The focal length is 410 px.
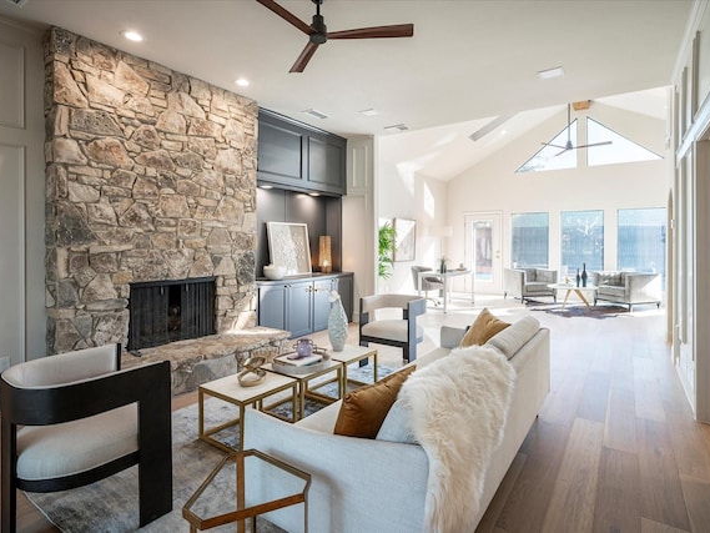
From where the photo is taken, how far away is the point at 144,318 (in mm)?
3973

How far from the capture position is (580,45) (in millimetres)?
3474

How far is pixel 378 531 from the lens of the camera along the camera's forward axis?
138cm

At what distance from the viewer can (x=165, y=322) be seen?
4152mm

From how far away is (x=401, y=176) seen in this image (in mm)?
8908

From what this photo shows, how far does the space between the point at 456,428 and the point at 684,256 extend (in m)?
3.51

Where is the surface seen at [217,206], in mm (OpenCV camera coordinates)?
(-1494, -654, 4478)

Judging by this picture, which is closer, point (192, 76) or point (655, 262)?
point (192, 76)

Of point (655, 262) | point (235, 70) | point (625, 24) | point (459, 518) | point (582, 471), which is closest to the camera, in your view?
point (459, 518)

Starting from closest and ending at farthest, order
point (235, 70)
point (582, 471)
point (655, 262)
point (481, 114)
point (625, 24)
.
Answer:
point (582, 471)
point (625, 24)
point (235, 70)
point (481, 114)
point (655, 262)

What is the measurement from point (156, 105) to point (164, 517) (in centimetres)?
349

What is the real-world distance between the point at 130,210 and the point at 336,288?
3.13 meters

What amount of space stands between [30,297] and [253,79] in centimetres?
284

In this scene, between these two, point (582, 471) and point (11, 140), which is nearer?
point (582, 471)

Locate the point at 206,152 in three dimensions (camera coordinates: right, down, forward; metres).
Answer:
(-1.57, -1.20, 4.34)

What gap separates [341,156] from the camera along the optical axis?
6.49 m

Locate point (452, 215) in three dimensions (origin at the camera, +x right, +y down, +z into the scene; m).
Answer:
(2.71, -1.42, 11.24)

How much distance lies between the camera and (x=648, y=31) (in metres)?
3.26

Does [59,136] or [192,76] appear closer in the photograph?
[59,136]

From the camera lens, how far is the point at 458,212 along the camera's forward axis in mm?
11115

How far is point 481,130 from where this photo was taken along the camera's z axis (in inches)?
337

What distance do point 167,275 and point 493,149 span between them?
8926 millimetres

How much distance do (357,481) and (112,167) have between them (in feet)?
11.3
